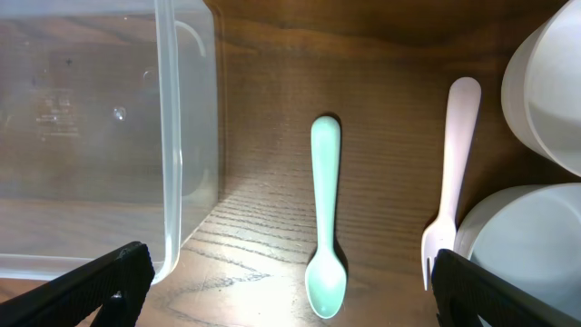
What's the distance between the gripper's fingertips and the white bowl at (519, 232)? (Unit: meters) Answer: From the end effector fingertips to the white bowl at (519, 232) it is 0.219 m.
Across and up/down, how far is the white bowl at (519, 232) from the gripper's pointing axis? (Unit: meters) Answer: To center the white bowl at (519, 232) on the tool axis, the gripper moves 0.176 m right and 0.070 m down.
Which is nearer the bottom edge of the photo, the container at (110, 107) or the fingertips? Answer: The fingertips are closer to the bottom edge than the container at (110, 107).
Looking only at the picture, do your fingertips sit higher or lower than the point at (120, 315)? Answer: In the picture, the fingertips appear higher than the point at (120, 315).
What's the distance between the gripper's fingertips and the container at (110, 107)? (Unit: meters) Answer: From the end effector fingertips to the container at (110, 107) it is 0.229 m.
